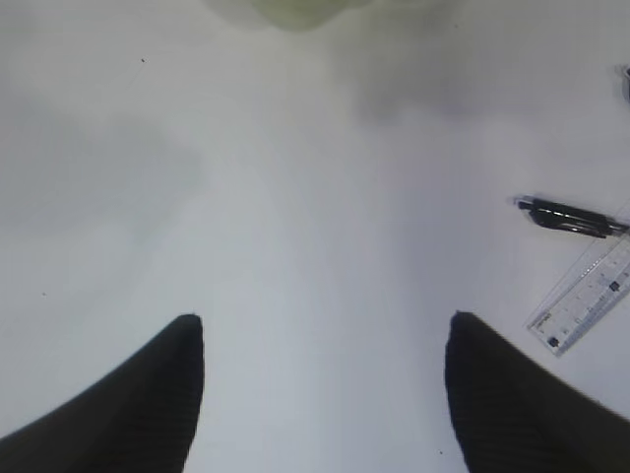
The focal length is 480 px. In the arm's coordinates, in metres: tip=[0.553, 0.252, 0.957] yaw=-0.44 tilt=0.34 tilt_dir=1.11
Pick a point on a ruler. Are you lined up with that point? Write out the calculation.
Ruler: pixel (583, 304)
Going straight down, the gripper lands at: (318, 261)
Offset right in the image ≈ 0.165 m
Offset up in the image ≈ -0.026 m
Image right, in the arm's axes = (cos(yaw), sin(yaw)) = (cos(-0.44), sin(-0.44)) = (0.905, -0.426)
Image up, in the arm's axes = (-sin(yaw), cos(yaw)) = (0.426, 0.905)
Move = offset right × image right + offset up × image up = 0.165 × (0.905, -0.426) + (-0.026) × (0.426, 0.905) = (0.138, -0.094) m
Target = tip + move = (0.553, 0.252) + (0.138, -0.094) = (0.691, 0.158) m
Length of the move = √(0.138² + (-0.094)²) = 0.167 m
Lined up (within 0.02 m)? 0.167 ≥ 0.02, so no
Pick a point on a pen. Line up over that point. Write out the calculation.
Pen: pixel (547, 214)
Going straight down, the gripper lands at: (318, 261)
Offset right in the image ≈ 0.139 m
Offset up in the image ≈ 0.030 m
Image right, in the arm's axes = (cos(yaw), sin(yaw)) = (cos(-0.44), sin(-0.44)) = (0.905, -0.426)
Image up, in the arm's axes = (-sin(yaw), cos(yaw)) = (0.426, 0.905)
Move = offset right × image right + offset up × image up = 0.139 × (0.905, -0.426) + 0.030 × (0.426, 0.905) = (0.139, -0.032) m
Target = tip + move = (0.553, 0.252) + (0.139, -0.032) = (0.692, 0.220) m
Length of the move = √(0.139² + (-0.032)²) = 0.143 m
Lined up before the move (within 0.02 m)? 0.143 ≥ 0.02, so no
